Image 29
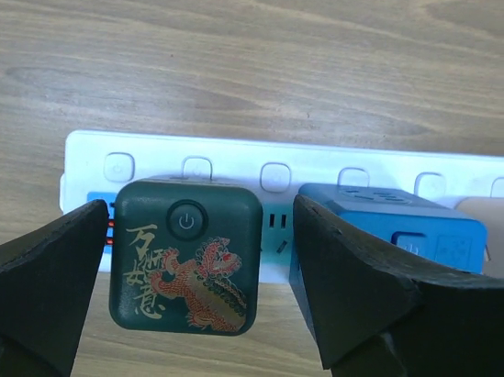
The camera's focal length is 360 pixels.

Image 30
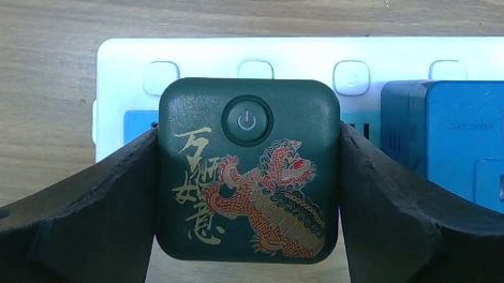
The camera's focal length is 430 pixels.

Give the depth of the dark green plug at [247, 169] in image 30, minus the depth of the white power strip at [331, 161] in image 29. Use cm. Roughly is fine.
-7 cm
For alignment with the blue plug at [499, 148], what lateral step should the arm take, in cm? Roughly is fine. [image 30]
7 cm to the right
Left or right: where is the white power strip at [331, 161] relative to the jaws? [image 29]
right
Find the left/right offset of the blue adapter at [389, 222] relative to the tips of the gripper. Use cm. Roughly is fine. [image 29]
7 cm to the right
